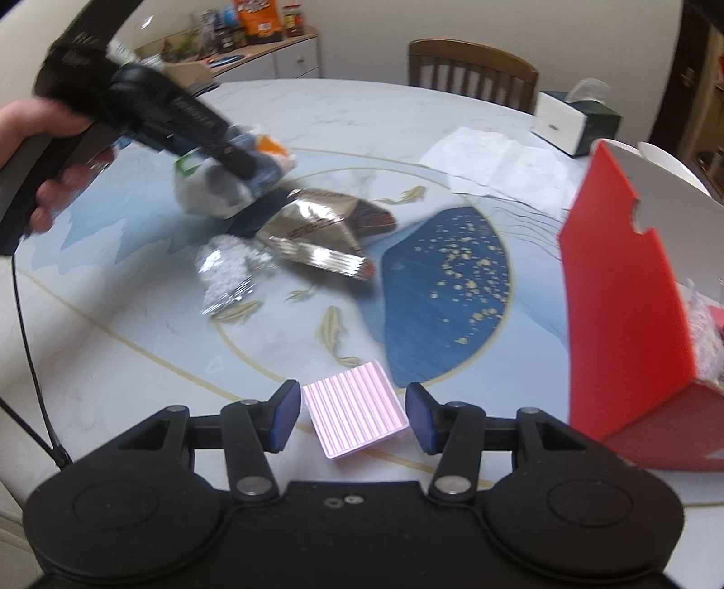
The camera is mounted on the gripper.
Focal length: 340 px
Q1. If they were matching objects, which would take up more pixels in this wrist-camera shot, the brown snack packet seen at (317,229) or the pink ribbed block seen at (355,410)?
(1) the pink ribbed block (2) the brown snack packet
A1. 1

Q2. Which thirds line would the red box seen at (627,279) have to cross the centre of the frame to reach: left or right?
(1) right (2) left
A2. 2

